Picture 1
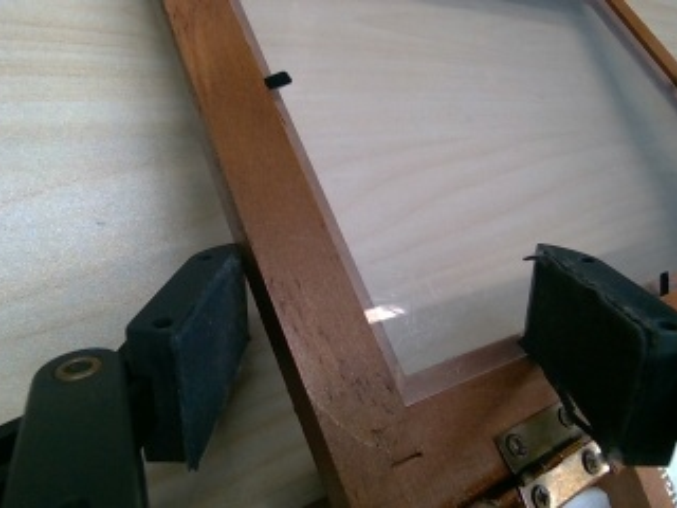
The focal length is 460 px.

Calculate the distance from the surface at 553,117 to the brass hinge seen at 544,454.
7.2 in
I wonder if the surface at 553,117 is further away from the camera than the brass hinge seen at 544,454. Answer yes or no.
yes
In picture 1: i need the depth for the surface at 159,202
4.7 in
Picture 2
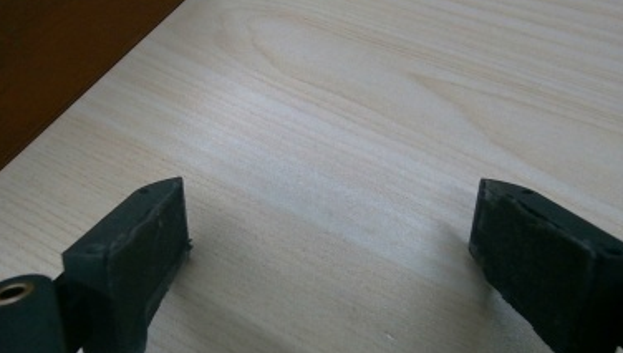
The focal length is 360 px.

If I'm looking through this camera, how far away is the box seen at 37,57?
4.1 in
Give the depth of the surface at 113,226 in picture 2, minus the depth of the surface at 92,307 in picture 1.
-1.6 in
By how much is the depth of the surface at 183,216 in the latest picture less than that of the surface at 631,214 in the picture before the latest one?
5.3 in
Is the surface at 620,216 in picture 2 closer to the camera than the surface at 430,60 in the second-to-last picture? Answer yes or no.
yes
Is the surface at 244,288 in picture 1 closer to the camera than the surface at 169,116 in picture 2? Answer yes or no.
yes
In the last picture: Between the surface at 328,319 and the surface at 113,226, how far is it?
2.2 in
